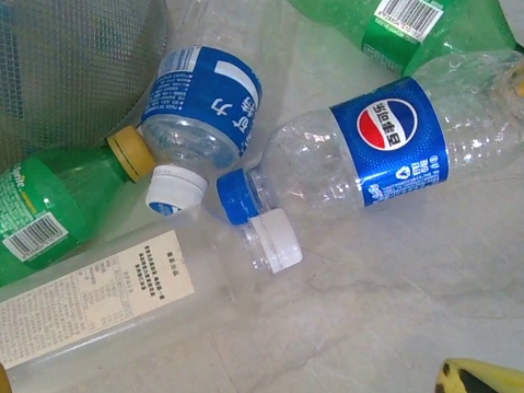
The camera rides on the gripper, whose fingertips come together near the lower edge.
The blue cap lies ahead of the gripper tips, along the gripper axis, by 14.7 cm.
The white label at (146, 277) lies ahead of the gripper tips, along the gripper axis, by 10.0 cm.
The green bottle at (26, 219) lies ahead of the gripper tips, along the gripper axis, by 13.7 cm.
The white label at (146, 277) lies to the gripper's left.
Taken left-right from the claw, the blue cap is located 0.9 cm to the right.
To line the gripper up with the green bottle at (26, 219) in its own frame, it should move 10.2 cm to the left and 2.7 cm down.
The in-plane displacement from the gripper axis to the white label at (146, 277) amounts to 3.4 cm to the left and 3.9 cm down.
